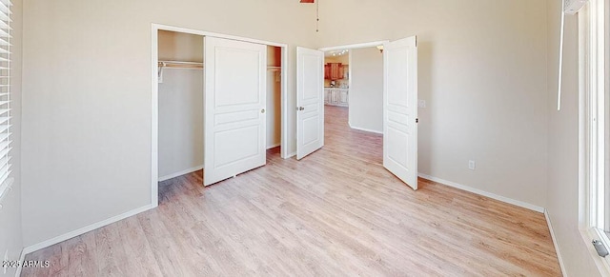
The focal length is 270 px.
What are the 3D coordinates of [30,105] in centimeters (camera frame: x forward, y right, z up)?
(220, -221, 27)

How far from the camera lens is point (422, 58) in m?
3.92

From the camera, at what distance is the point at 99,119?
103 inches

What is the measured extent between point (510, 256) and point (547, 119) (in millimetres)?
1611

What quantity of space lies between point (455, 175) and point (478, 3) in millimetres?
2184

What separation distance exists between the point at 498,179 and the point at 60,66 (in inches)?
185

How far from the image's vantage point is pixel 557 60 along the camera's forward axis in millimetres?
2328

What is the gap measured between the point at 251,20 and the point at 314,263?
3495 mm

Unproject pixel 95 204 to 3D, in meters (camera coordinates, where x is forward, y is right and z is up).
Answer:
(2.66, -2.03, -0.64)

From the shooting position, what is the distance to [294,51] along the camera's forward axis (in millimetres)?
4996

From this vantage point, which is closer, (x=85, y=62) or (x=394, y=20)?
(x=85, y=62)

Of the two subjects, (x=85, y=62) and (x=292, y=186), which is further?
(x=292, y=186)

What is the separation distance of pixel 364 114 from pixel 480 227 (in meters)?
5.61

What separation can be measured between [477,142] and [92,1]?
4.43 m

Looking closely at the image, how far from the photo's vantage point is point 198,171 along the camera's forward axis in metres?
4.42

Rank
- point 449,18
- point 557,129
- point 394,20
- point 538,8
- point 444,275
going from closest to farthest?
point 444,275, point 557,129, point 538,8, point 449,18, point 394,20

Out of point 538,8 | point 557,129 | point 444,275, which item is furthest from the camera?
point 538,8

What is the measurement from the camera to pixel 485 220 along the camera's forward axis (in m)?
2.82

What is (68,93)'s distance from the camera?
240 centimetres

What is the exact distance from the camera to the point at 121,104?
2.77 m

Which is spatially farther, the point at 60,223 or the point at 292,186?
the point at 292,186

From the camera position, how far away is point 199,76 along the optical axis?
14.2 ft

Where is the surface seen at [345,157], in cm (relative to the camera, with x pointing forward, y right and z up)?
(527, 78, -37)
